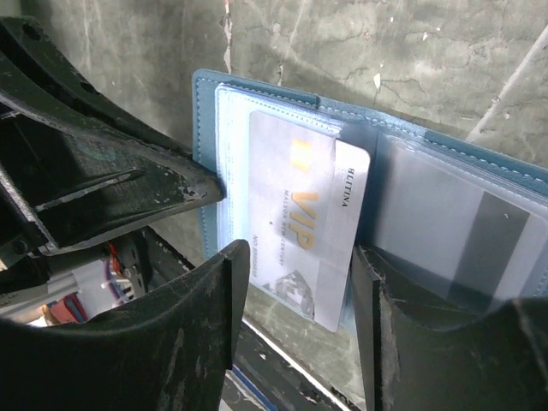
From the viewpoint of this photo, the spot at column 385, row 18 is 4.4 inches away.
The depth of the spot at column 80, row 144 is 6.8 inches.
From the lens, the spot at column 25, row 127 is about 6.8 inches away.
